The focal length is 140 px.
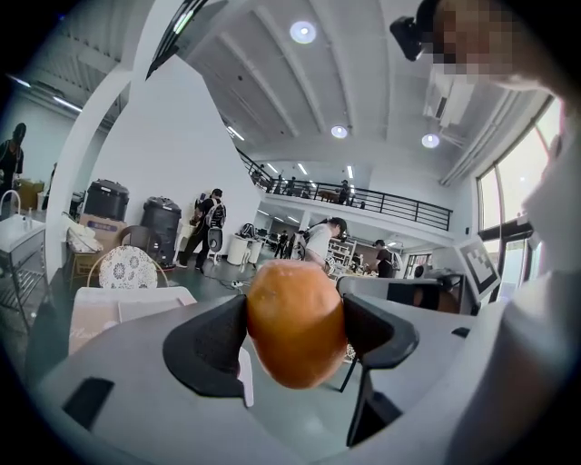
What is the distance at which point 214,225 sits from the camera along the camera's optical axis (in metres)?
2.28

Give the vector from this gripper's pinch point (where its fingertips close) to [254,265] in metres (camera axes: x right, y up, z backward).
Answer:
(-1.123, -0.959, -3.765)

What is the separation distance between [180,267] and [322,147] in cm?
701.5

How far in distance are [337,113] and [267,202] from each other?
197.59 inches

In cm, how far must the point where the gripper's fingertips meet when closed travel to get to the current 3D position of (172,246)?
244.8

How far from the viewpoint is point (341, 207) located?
16.005 ft

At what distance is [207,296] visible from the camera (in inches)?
63.64

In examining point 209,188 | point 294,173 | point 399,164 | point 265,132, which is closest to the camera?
point 209,188

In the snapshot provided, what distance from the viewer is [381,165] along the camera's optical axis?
15.892 ft

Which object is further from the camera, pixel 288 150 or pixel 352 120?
pixel 288 150

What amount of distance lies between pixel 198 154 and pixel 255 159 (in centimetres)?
640.4

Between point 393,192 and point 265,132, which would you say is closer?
point 393,192

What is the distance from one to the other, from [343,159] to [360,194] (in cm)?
196.8

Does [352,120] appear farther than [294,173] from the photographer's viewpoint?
No

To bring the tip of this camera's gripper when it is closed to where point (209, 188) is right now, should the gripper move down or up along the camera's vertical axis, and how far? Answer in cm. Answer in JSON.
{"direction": "up", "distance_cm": 99.8}

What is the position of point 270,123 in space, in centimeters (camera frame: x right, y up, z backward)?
(-107.3, 532.2, -573.4)

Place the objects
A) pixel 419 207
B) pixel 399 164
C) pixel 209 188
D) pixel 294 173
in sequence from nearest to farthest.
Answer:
pixel 209 188 < pixel 419 207 < pixel 399 164 < pixel 294 173

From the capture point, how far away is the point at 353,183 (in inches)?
304.91

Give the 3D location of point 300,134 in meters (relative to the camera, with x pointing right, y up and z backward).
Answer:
(0.381, 5.005, -6.250)

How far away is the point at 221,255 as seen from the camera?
3.46 metres

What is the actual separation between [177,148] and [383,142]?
278.83 inches

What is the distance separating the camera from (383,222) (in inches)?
165.12

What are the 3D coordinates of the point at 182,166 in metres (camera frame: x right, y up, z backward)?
(-2.089, 1.222, -2.033)

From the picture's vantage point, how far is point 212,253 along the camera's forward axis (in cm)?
309.1

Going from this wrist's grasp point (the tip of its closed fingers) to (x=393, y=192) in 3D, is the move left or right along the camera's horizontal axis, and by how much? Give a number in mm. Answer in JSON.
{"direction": "right", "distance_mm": 3900}

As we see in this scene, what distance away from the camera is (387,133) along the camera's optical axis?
404.9cm

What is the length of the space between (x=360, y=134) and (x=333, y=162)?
5.682 feet
